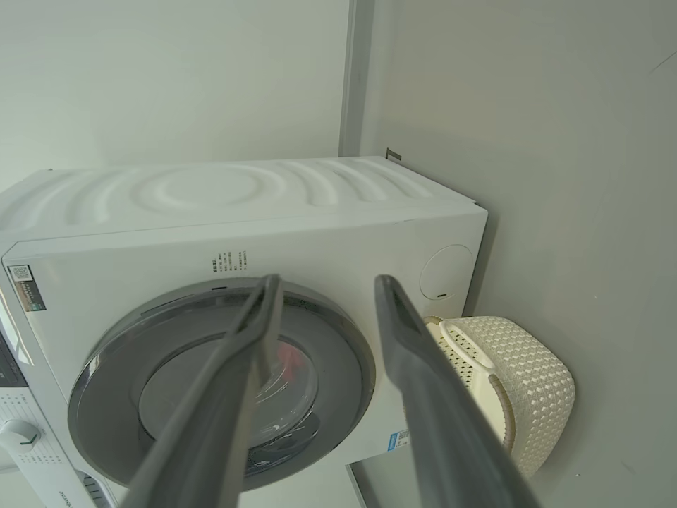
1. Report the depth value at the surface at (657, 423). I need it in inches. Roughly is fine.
14
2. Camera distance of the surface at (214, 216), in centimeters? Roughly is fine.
51
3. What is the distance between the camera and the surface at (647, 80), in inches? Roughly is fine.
15
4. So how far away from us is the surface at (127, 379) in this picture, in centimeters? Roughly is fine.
44
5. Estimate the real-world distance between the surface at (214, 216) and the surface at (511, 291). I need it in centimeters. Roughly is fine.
48
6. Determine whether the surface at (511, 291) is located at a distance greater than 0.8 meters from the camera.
No.
